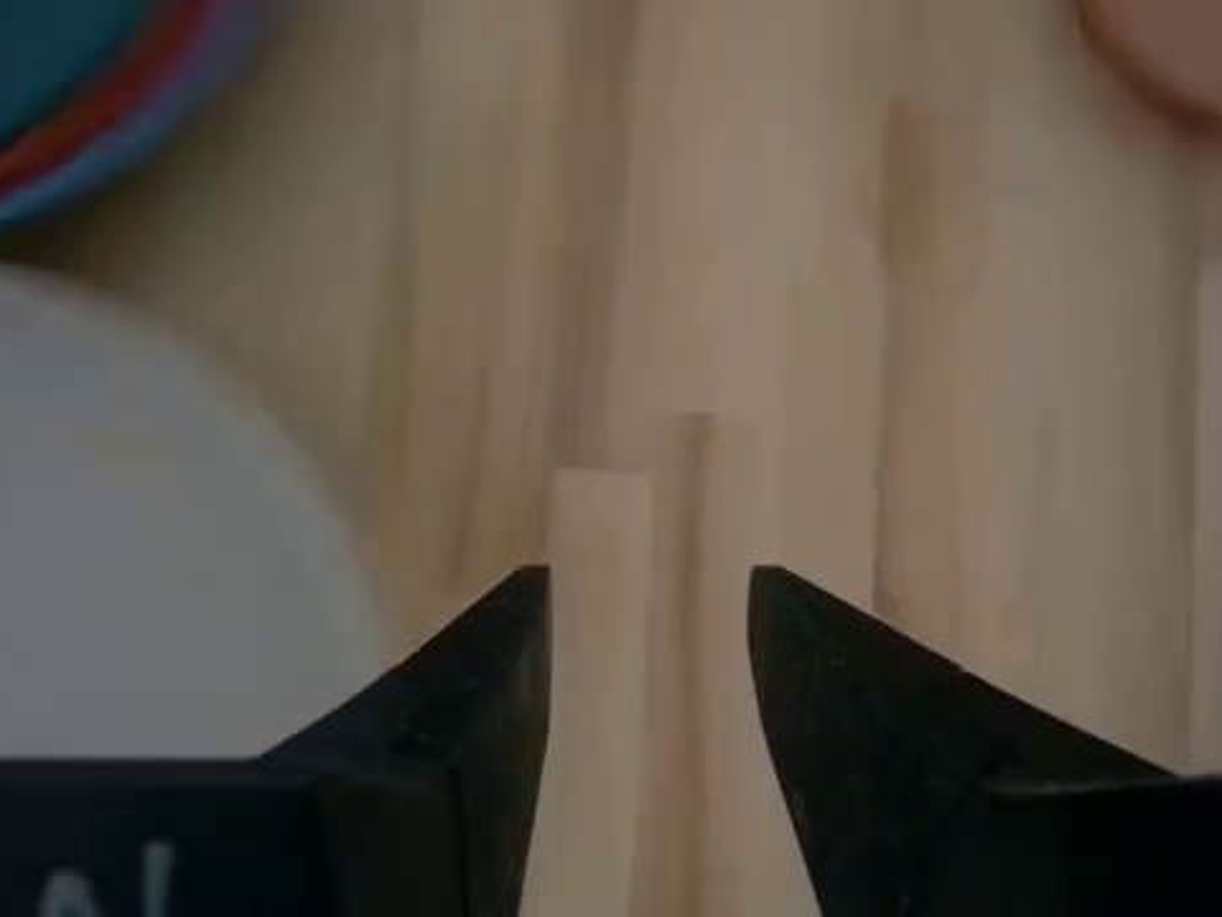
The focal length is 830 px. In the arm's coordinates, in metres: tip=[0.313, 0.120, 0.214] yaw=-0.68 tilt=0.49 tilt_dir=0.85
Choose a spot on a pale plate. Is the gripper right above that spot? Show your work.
Pale plate: at (26, 510)
Spot straight below the gripper: (605, 592)
Error right in the picture: about -0.216 m
Error up in the picture: about 0.031 m
Picture right, in the arm's axes = (cos(yaw), sin(yaw)) = (cos(-0.68), sin(-0.68)) = (0.778, -0.629)
Picture up, in the arm's axes = (-sin(yaw), cos(yaw)) = (0.629, 0.778)
Move = error right * picture right + error up * picture up = -0.216 * (0.778, -0.629) + 0.031 * (0.629, 0.778) = (-0.149, 0.160) m
Target = tip + move = (0.313, 0.120) + (-0.149, 0.160) = (0.164, 0.280) m
Distance to move = sqrt((-0.149)^2 + 0.160^2) = 0.219 m
Lined up (within 0.02 m)? 0.219 >= 0.02, so no
